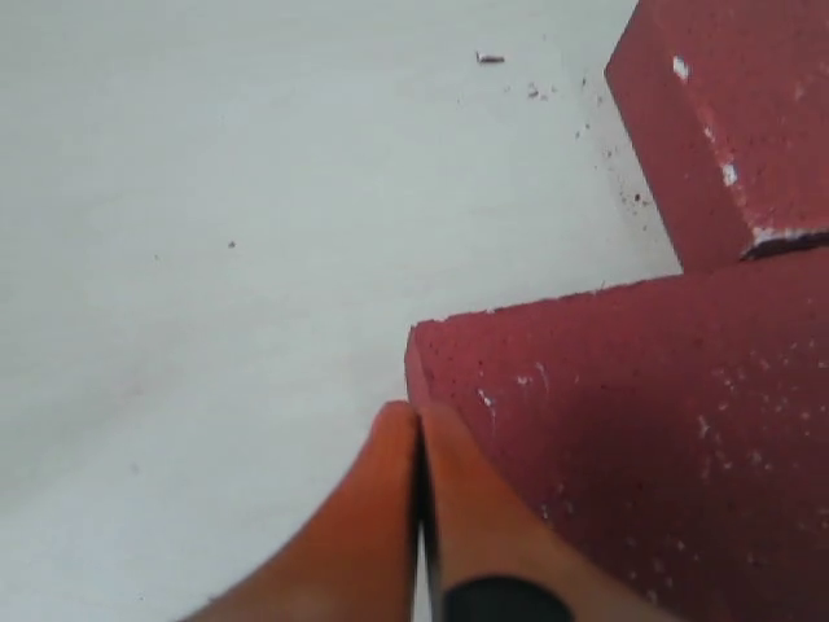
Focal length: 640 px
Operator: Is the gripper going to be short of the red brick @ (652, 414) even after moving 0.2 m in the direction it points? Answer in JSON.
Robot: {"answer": false}
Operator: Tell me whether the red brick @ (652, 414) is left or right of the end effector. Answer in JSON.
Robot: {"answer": "right"}
